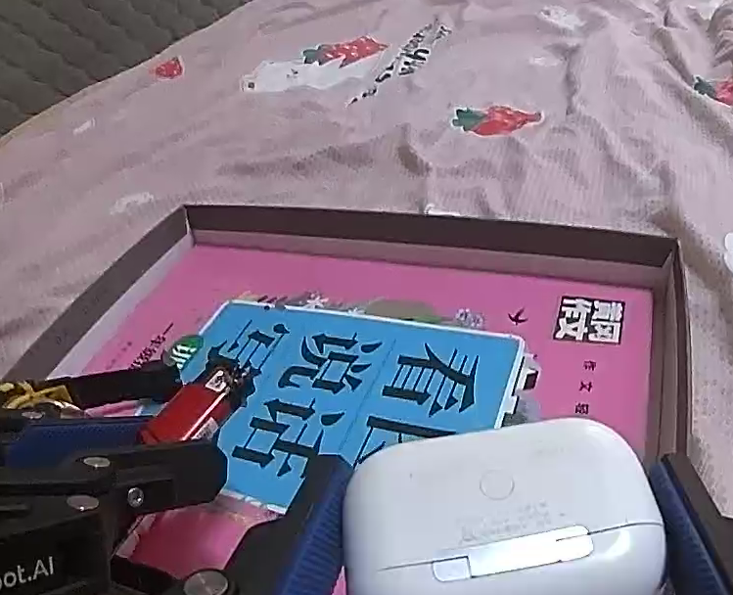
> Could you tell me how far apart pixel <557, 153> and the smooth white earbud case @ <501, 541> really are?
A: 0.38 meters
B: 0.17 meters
A
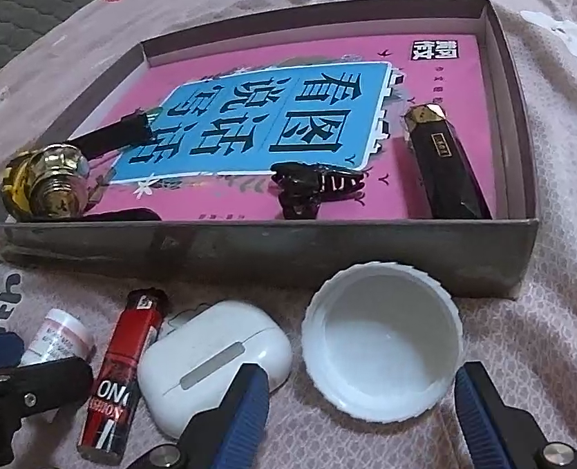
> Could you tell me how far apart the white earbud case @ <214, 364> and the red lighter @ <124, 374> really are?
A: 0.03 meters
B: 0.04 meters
B
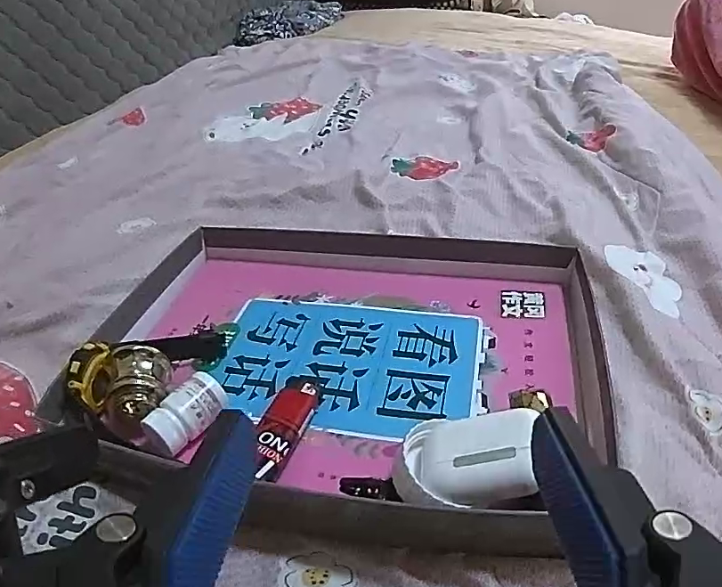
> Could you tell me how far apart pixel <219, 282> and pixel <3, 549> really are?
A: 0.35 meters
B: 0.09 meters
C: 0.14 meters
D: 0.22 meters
A
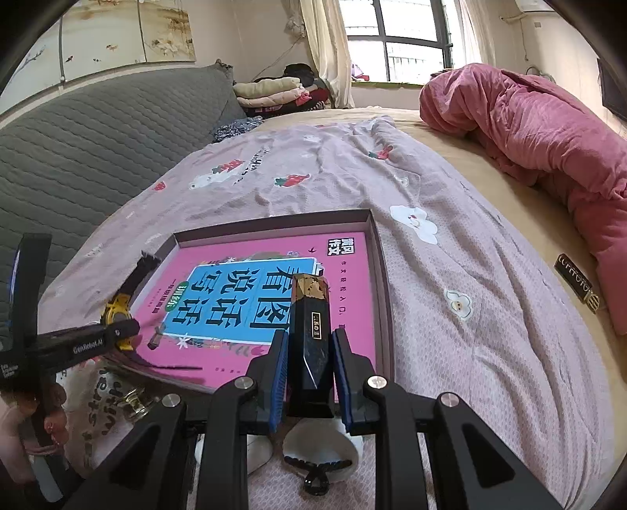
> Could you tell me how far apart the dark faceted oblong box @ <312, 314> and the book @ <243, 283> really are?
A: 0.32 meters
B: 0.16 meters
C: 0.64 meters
B
